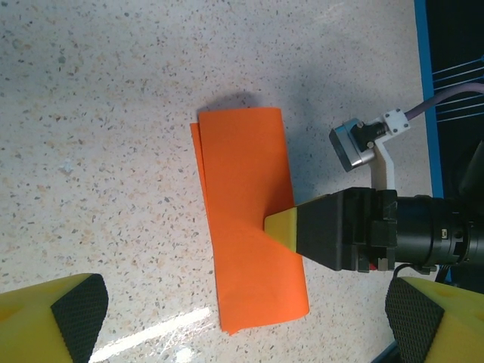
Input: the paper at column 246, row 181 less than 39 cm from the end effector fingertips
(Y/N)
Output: Y
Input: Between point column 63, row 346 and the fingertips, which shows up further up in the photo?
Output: the fingertips
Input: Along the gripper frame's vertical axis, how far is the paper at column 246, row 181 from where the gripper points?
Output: down: 4.8 cm
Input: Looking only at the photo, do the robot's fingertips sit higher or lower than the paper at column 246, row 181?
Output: lower
